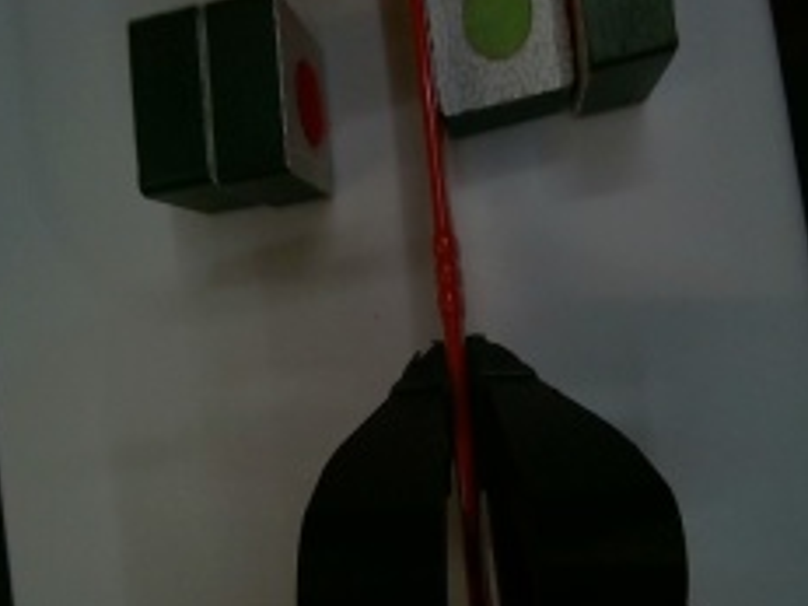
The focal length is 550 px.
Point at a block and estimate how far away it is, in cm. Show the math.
Position in the image: (498, 8)
Endpoints: (433, 32), (565, 16)
Size in pixels = √((565 - 433)² + (32 - 16)²) = 133 px
Physical size ≈ 3.1 cm
Depth = focal length × physical size / size in pixels = 550 × 3.1 / 133 = 12.8 cm
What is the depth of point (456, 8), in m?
0.132
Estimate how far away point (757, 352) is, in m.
0.153
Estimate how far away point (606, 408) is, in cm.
15.8
